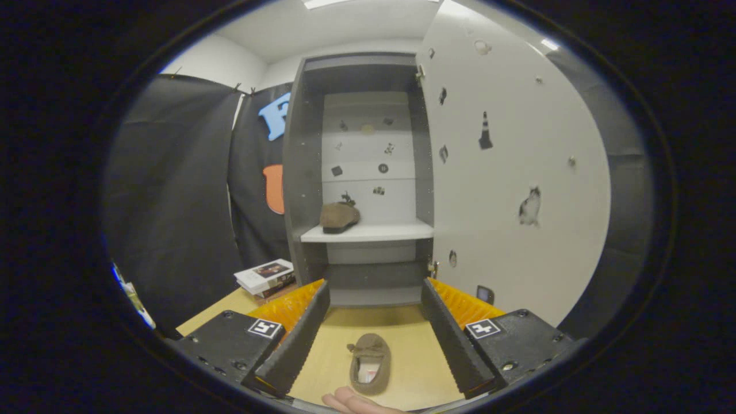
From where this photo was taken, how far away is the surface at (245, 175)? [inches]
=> ~35.3 inches
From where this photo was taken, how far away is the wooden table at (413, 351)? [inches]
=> ~13.7 inches
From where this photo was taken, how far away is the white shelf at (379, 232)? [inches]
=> ~18.7 inches
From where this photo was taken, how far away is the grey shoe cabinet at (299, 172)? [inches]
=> ~18.0 inches
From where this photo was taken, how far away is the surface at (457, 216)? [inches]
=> ~11.9 inches
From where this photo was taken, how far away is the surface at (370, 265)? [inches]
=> ~25.8 inches
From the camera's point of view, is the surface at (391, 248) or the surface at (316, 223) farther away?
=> the surface at (391, 248)
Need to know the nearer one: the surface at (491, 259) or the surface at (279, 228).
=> the surface at (491, 259)
